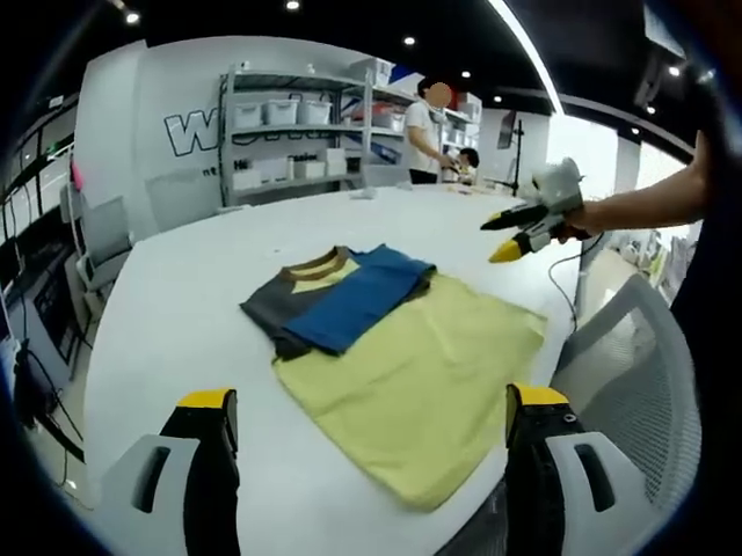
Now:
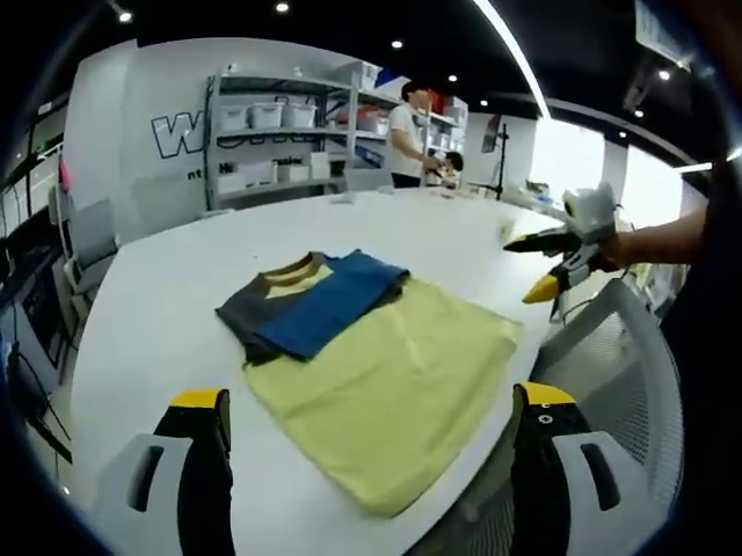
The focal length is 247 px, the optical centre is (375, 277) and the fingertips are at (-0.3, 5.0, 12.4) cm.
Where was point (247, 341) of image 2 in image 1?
[276, 335]
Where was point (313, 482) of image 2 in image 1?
[350, 477]
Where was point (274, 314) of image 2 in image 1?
[301, 309]
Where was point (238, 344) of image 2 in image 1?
[266, 339]
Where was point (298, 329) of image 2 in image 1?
[328, 323]
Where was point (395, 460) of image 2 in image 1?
[432, 454]
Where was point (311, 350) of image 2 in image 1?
[343, 344]
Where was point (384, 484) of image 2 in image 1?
[421, 478]
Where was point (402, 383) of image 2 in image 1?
[436, 377]
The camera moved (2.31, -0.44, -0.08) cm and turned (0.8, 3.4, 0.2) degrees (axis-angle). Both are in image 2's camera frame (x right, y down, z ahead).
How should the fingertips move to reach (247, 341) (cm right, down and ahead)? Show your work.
In image 1: (276, 335)
Lens distortion: too large to triangulate
Depth: about 28.2 cm
Right of the camera: about -16.6 cm
Down from the camera: about 8.2 cm
From the fingertips = (right, down, depth) - fingertips = (-16.6, 8.2, 28.2) - (-0.3, 5.0, 12.4) = (-16.3, 3.2, 15.8) cm
If I closed now, would that point be between the fingertips? no
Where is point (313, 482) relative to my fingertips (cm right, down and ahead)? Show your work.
In image 1: (350, 477)
Lens distortion: too large to triangulate
Depth: about 15.4 cm
Right of the camera: about -5.4 cm
Down from the camera: about 17.8 cm
From the fingertips = (right, down, depth) - fingertips = (-5.4, 17.8, 15.4) - (-0.3, 5.0, 12.4) = (-5.1, 12.8, 3.0) cm
If I closed now, would that point be between the fingertips? no
